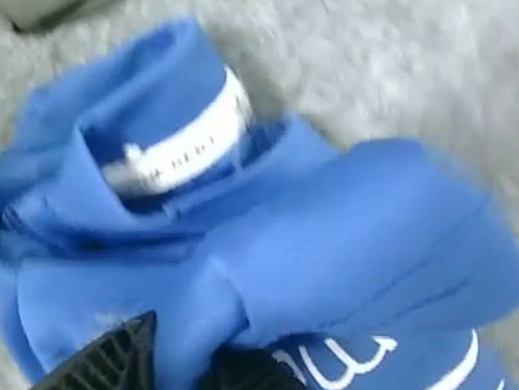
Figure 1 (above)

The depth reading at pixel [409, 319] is 0.118 meters.
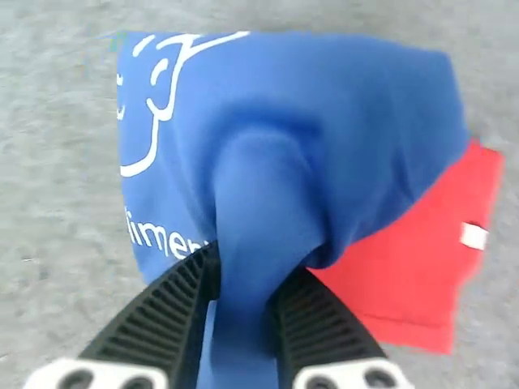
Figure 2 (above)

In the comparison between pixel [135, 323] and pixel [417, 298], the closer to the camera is pixel [135, 323].
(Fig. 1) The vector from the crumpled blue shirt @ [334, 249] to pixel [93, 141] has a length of 0.061 meters.
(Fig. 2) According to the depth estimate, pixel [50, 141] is 0.300 meters from the camera.
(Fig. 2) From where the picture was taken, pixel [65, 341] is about 0.288 meters away.
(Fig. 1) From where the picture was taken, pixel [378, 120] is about 0.180 meters away.
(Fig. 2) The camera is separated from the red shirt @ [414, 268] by 0.260 meters.
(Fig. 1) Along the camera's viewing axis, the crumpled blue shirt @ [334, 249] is 0.102 meters out.
